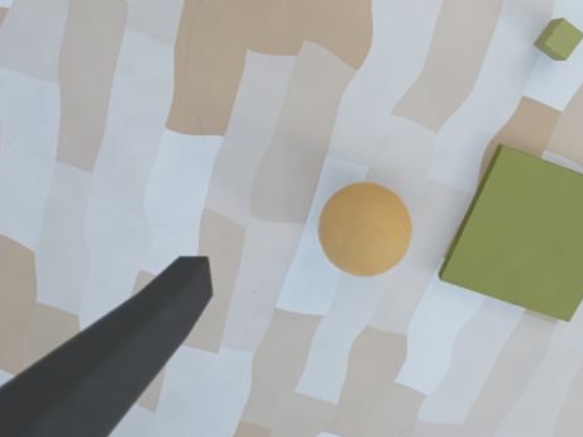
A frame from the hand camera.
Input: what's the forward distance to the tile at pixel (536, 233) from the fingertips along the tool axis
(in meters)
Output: About 0.166 meters.
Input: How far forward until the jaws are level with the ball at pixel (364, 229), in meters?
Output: 0.119 meters or so.
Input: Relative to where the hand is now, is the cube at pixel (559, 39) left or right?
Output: The answer is right.
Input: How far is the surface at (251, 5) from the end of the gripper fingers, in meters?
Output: Around 0.204 meters to the surface at (251, 5).
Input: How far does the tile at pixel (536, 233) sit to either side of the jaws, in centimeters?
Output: 10.4 centimeters right.
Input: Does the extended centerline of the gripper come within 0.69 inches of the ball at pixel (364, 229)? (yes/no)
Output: No
